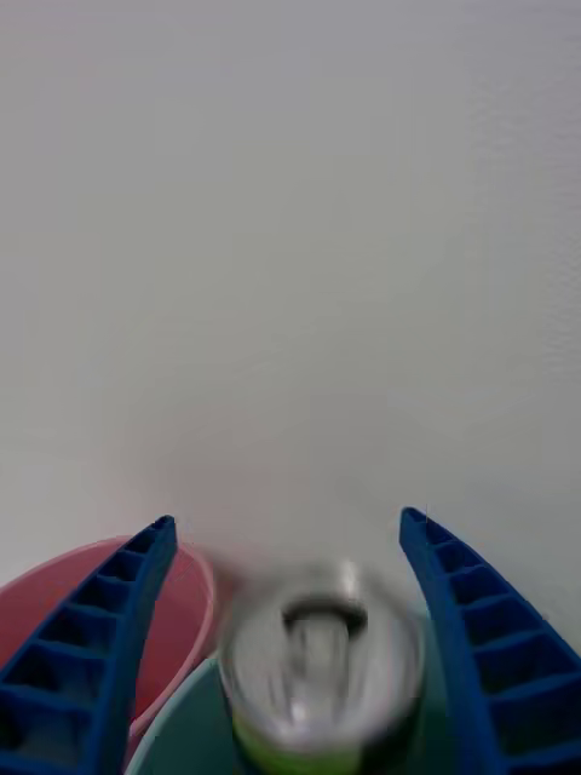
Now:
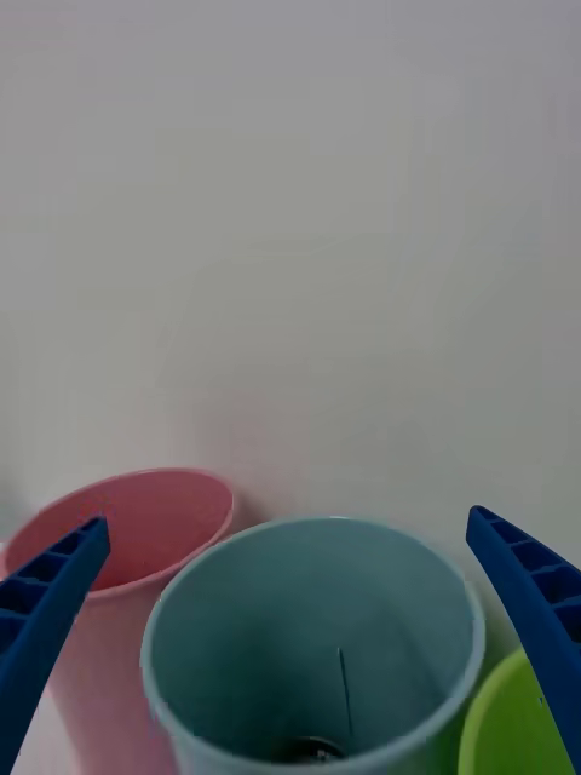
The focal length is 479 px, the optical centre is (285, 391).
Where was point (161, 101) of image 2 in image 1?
[31, 52]
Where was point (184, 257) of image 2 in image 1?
[98, 273]
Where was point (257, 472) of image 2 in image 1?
[233, 541]
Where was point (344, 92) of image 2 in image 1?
[302, 1]
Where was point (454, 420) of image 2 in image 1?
[509, 476]
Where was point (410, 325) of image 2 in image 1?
[435, 347]
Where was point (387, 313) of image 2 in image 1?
[398, 332]
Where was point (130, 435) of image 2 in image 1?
[67, 496]
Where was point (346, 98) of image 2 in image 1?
[306, 10]
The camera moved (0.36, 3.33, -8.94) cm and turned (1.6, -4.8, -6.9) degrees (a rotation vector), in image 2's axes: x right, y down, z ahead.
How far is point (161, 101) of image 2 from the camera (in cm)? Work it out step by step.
Match in image 1: (31, 52)
Lens distortion: too large to triangulate
Depth: about 33.7 cm
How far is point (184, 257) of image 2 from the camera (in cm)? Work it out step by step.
Match in image 1: (98, 273)
Lens distortion: small
With the camera's turn undone = (98, 273) rotated by (-1.6, 4.8, 6.9) degrees = (158, 272)
Parallax in x = 158 - 184 = -26 px
Pixels from centre = 158 - 285 = -127 px
Depth = (focal length * move right - pixels from centre * move ahead) / parallax = (479 * 0.36 - (-127) * (-8.94)) / (-26) = (172.44 - 1135.38) / (-26) = -962.94 / (-26) = 37.0 cm
